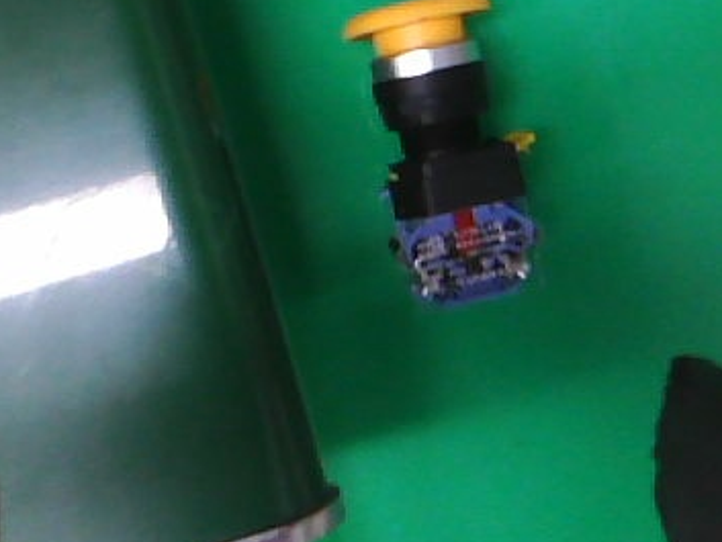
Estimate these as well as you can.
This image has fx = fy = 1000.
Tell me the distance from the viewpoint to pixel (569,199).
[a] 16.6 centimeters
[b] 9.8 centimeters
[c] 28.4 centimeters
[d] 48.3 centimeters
[c] 28.4 centimeters
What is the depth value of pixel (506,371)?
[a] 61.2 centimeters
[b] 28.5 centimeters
[b] 28.5 centimeters
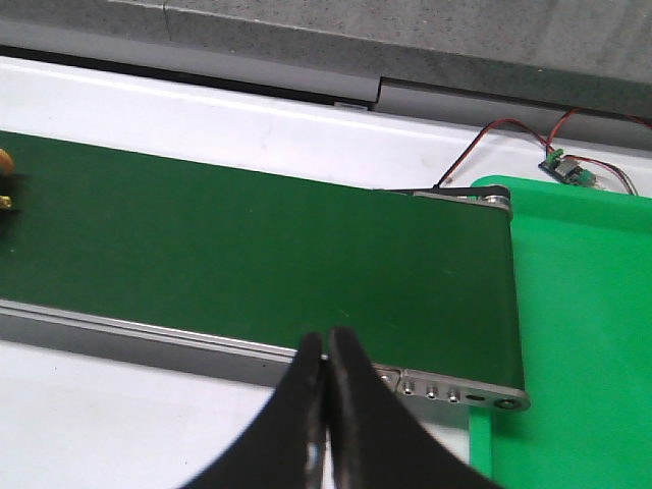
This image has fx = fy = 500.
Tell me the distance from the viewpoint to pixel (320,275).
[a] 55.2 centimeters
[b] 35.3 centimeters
[b] 35.3 centimeters
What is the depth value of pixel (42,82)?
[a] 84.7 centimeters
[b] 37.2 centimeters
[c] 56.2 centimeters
[c] 56.2 centimeters
